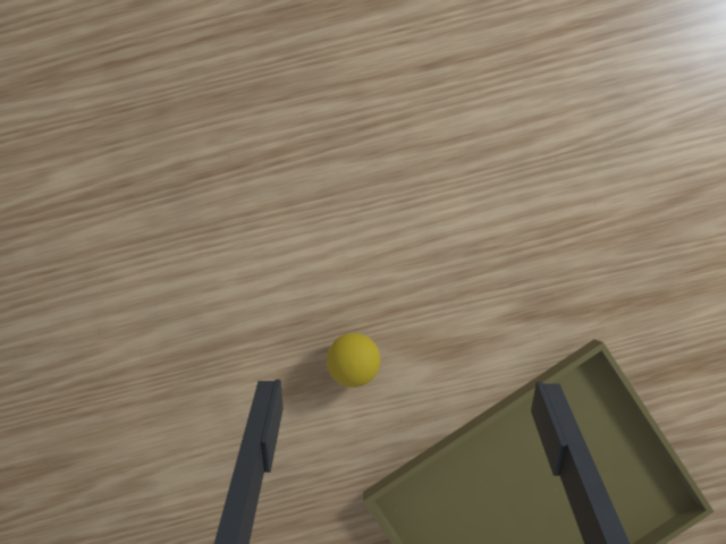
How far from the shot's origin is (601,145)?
47.1 centimetres

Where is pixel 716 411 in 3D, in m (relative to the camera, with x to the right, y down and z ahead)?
(0.296, 0.117, 0.479)

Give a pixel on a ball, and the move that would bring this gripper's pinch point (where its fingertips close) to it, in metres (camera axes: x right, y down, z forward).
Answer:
(353, 359), offset (-0.019, 0.034, 0.283)

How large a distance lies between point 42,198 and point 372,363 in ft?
0.986

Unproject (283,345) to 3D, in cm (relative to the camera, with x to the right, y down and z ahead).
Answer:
(-6.6, 6.1, 47.4)

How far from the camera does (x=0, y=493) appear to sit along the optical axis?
0.476 metres

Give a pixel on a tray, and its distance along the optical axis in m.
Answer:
[516,482], 0.477 m

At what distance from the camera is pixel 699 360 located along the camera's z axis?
0.478 meters

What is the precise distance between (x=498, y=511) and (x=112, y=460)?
0.324 meters

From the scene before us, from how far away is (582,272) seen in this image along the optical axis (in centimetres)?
47.5

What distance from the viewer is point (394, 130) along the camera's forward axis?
1.539 feet

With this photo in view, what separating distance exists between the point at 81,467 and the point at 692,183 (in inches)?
21.99

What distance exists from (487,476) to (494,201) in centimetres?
22.9

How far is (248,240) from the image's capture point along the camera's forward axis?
0.471 metres

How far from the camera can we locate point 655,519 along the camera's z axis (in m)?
0.479

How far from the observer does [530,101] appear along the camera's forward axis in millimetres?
469
